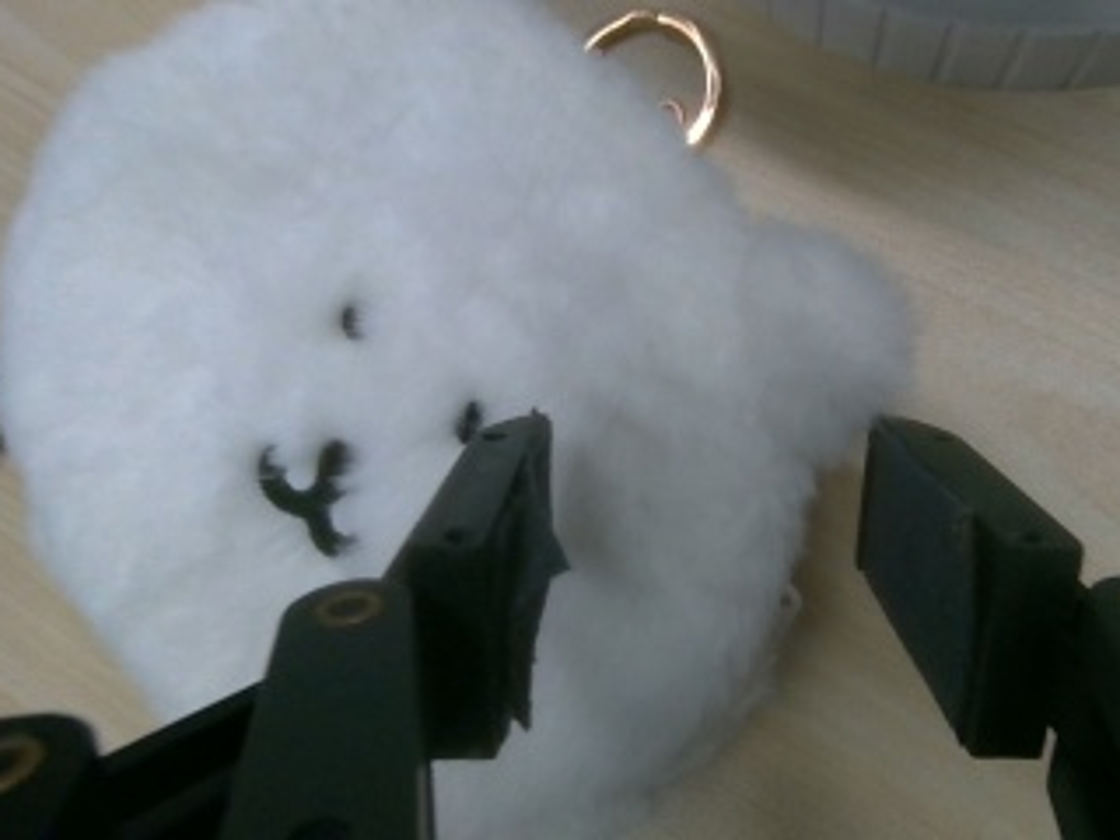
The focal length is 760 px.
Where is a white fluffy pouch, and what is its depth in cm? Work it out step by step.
Position in the image: (379, 236)
Opposite edges: (23, 207), (788, 563)
Apparent size = sqrt((788 - 23)^2 + (563 - 207)^2) = 844 px
Real size ≈ 15.5 cm
Depth = focal length * real size / apparent size = 760 * 15.5 / 844 = 14.0 cm
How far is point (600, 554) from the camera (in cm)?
12.5
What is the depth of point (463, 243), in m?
0.13
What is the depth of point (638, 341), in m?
0.13
